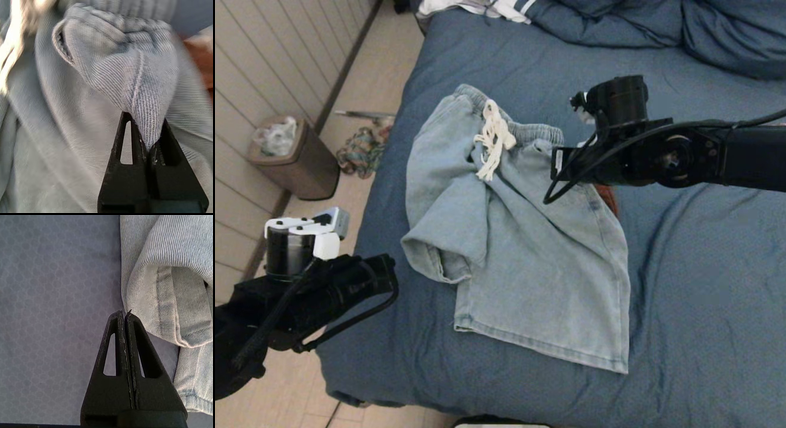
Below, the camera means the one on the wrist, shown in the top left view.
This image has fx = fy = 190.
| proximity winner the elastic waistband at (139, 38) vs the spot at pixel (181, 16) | elastic waistband at (139, 38) |
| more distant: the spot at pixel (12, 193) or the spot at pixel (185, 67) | spot at pixel (12, 193) |
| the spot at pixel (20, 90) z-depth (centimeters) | 17.1 |
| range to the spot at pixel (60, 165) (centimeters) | 16.5 |
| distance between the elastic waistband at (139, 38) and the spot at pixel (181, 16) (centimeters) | 6.6 |
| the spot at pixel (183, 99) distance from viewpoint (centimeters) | 13.1 |
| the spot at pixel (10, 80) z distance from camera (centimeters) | 17.1 |
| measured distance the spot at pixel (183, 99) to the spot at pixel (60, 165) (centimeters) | 11.3 |
